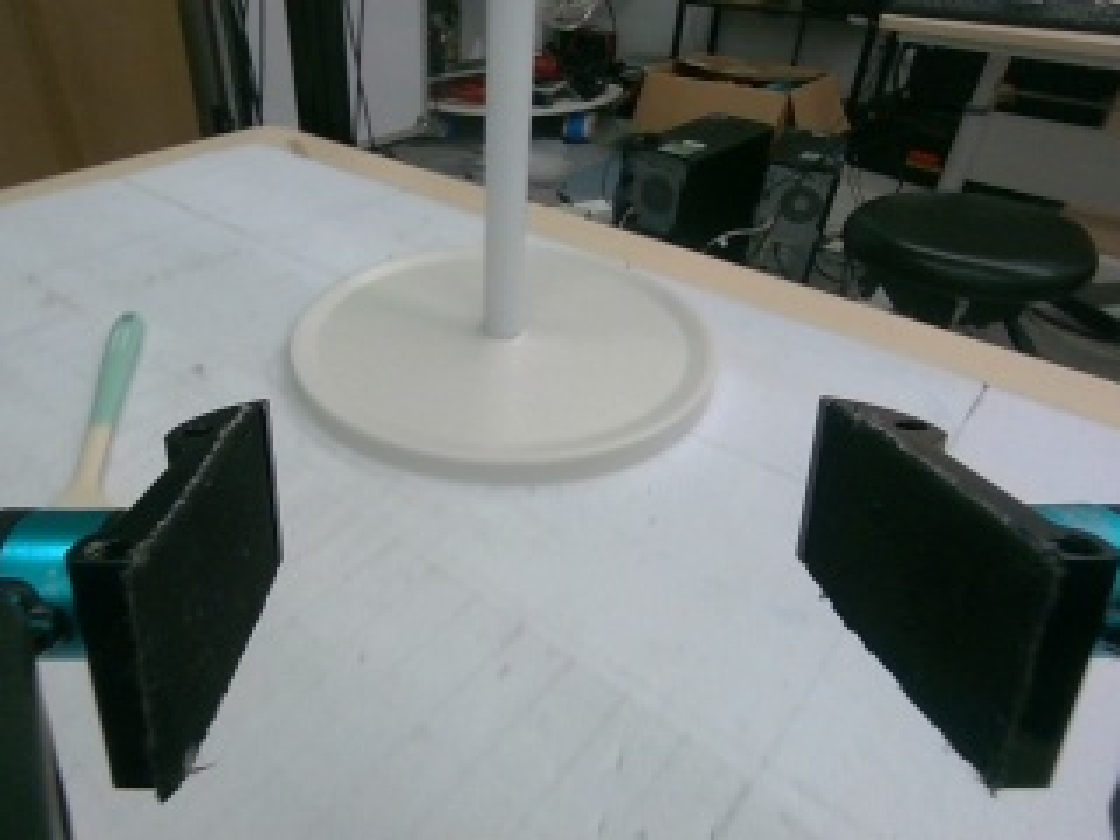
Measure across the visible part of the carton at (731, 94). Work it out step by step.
Real size ≈ 62.8 cm
Opposite edges: (642, 94), (838, 94)
Size in the image = 838 - 642 = 196 px
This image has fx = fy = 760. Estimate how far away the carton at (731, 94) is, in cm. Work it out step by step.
Distance from the camera = focal length · real size / size in the image = 760 · 62.8 / 196 = 243.5 cm
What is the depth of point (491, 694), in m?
0.226
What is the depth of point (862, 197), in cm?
241.9
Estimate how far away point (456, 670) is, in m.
0.234
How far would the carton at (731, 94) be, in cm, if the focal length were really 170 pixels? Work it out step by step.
Distance from the camera = focal length · real size / size in the image = 170 · 62.8 / 196 = 54.5 cm
